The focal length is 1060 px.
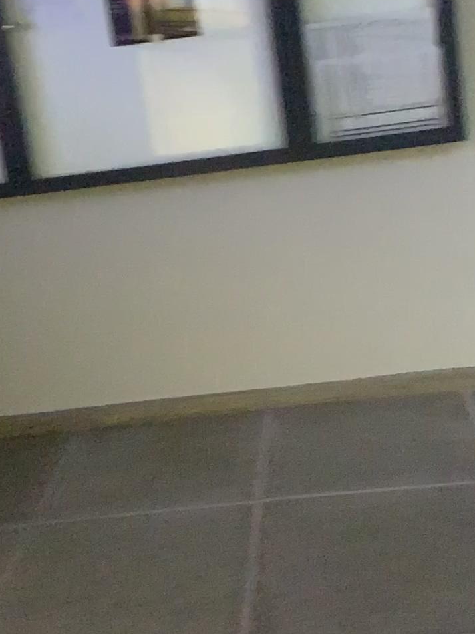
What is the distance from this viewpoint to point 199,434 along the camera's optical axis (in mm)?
3619

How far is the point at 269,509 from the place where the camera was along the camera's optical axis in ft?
10.0

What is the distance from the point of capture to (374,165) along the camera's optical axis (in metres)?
3.49

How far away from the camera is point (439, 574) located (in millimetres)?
2645

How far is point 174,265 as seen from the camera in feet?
12.0

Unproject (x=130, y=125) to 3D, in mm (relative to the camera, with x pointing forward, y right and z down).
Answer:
(3495, -359, -638)

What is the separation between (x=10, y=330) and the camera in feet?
12.3

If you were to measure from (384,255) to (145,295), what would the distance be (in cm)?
83

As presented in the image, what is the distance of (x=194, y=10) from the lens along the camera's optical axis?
3.35 metres

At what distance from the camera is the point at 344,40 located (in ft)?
11.0

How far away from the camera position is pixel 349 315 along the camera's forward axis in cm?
365

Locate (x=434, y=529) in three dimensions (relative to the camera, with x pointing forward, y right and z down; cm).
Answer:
(284, 51, 55)

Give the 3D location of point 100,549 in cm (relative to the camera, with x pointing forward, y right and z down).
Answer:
(298, -38, 63)
